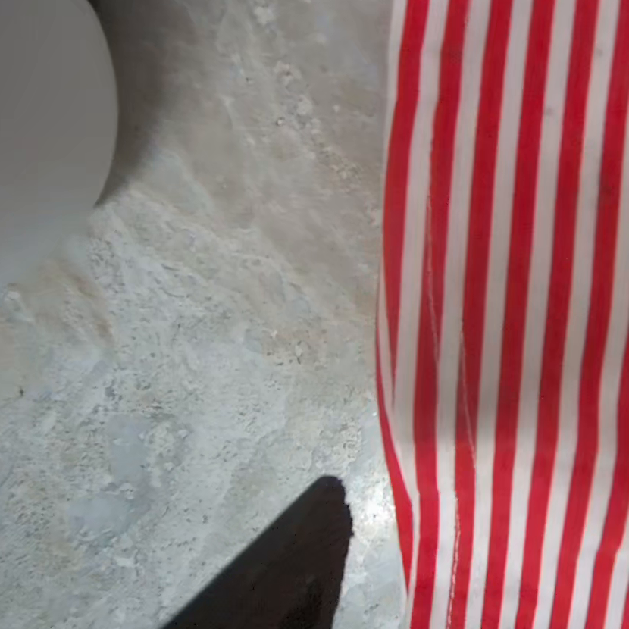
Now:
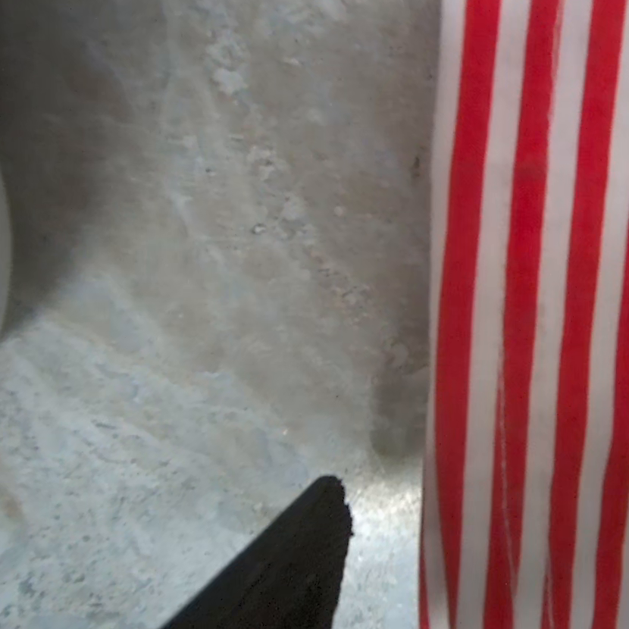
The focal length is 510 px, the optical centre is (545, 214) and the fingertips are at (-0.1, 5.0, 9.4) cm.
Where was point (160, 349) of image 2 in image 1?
[209, 211]
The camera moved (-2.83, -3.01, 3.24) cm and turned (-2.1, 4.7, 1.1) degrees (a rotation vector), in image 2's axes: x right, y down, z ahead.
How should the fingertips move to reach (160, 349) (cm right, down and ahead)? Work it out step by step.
Match in image 1: (209, 211)
Lens distortion: small
Without the rotation = (209, 211) rotated by (2.1, -4.7, -1.1) degrees = (145, 199)
Parallax in y = 199 - 349 = -150 px
Pixels from centre = 199 - 214 = -15 px
Depth = (focal length · move down - pixels from centre · move ahead) / parallax = (510 · (-3.01) - (-15) · 3.24) / (-150) = (-1535.1 - (-48.6)) / (-150) = -1486.5 / (-150) = 9.9 cm
Right of the camera ≈ -7.5 cm
Down from the camera ≈ 2.4 cm
From the fingertips = (right, down, depth) - fingertips = (-7.5, 2.4, 9.9) - (-0.1, 5.0, 9.4) = (-7.4, -2.6, 0.5) cm
Is that point where the fingertips would close? no
